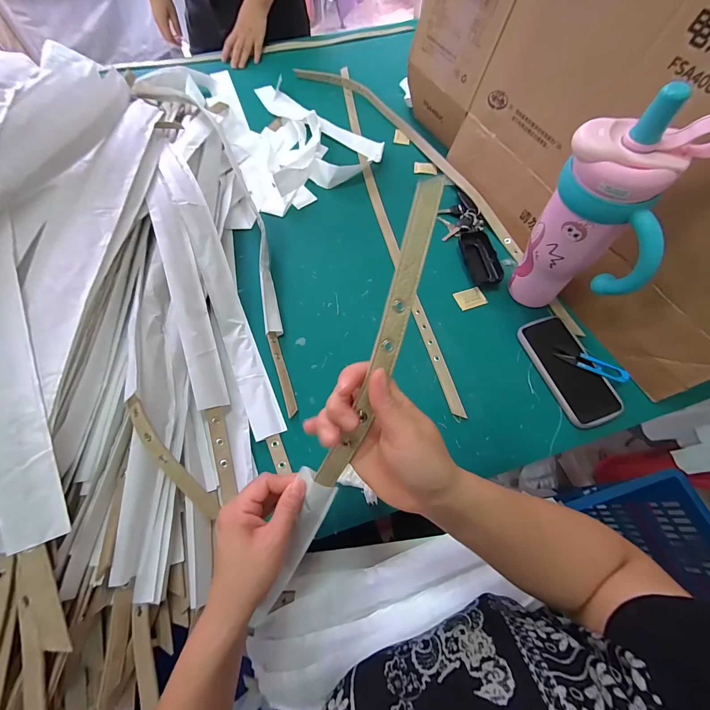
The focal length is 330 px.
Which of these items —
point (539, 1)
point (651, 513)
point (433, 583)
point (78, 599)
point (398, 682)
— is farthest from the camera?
point (651, 513)

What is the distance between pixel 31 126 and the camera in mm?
416

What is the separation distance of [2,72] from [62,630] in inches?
26.81

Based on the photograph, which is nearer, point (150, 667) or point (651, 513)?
point (150, 667)

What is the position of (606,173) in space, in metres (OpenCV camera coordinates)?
(0.256, -0.185, 0.339)

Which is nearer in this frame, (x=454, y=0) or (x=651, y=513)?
(x=454, y=0)

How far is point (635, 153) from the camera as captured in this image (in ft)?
1.098

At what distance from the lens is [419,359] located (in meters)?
0.518

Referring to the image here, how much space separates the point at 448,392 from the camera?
49.8 centimetres

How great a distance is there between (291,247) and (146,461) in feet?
1.368

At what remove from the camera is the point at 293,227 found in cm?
64.1

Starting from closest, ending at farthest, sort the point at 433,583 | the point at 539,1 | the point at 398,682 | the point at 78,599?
1. the point at 398,682
2. the point at 78,599
3. the point at 433,583
4. the point at 539,1

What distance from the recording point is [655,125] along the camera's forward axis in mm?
322

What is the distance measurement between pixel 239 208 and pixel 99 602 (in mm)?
633

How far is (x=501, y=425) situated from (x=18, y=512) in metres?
0.537

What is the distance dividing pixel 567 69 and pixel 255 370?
63.3 cm

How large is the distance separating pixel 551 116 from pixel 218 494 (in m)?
0.730

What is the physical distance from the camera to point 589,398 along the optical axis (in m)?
0.484

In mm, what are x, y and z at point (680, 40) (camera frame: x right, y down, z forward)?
(371, -359, 380)

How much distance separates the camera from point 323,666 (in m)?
0.397

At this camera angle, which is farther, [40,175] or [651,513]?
[651,513]

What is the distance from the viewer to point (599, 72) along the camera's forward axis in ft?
1.474

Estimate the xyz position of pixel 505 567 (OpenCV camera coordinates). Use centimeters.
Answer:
(13.0, 18.4, 29.0)
